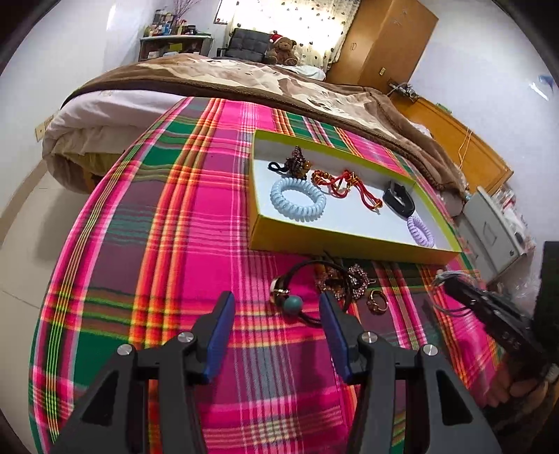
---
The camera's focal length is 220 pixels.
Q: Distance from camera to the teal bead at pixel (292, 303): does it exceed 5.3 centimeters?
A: yes
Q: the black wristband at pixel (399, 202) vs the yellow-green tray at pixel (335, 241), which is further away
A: the black wristband
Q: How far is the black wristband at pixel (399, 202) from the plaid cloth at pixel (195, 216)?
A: 25.2 centimeters
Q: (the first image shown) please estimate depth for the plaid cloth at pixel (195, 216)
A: 16.1 centimeters
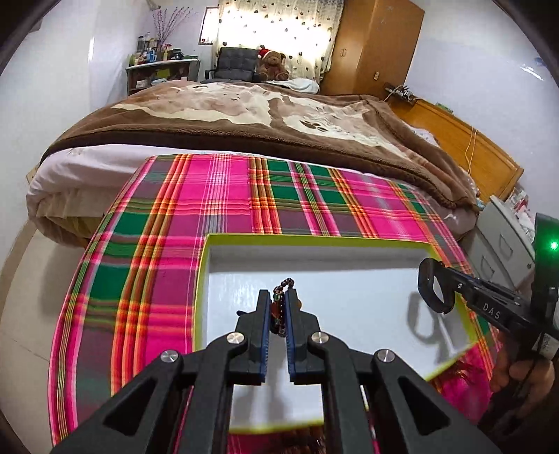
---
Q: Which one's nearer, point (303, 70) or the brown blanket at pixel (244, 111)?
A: the brown blanket at pixel (244, 111)
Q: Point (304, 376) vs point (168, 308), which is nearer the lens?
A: point (304, 376)
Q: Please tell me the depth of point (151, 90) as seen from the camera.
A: 77.6 centimeters
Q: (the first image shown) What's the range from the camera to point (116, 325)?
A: 9.3 centimeters
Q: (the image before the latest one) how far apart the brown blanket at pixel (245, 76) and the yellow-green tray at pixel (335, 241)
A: 100.1 centimeters
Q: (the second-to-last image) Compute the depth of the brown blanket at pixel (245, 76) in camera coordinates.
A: 78.0 centimeters
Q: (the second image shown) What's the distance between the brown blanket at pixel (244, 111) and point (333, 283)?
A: 78.5 centimeters
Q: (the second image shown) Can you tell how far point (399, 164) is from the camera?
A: 52.6 centimeters
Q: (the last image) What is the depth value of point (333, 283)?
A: 20.4 centimeters
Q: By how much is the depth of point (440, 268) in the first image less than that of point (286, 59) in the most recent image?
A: 155.7 centimeters
